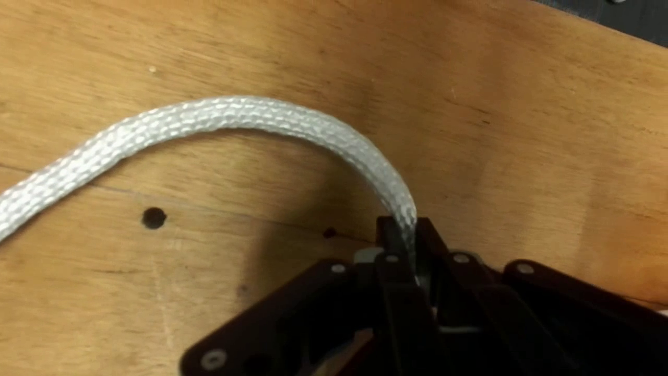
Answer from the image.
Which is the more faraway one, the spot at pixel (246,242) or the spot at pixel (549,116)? the spot at pixel (549,116)
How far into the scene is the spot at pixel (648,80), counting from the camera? about 21.8 cm
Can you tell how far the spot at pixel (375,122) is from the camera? about 18.8 cm
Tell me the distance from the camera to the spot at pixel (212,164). about 17.2 cm
